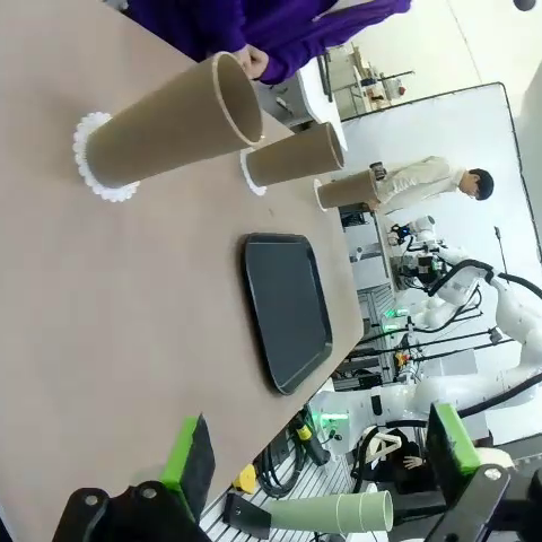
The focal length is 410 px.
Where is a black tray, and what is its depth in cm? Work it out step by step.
Pixel: (279, 260)
Edge pixels: (272, 234), (304, 377)
Size in the image = √((304 - 272)² + (377 - 234)²) = 147 px
Actual size ≈ 27.2 cm
Depth = focal length × actual size / size in the image = 410 × 27.2 / 147 = 75.9 cm
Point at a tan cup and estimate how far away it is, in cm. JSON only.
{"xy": [203, 115], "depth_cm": 29.0}
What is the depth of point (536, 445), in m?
3.978
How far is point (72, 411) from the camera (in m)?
0.272
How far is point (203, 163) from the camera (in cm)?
56.9
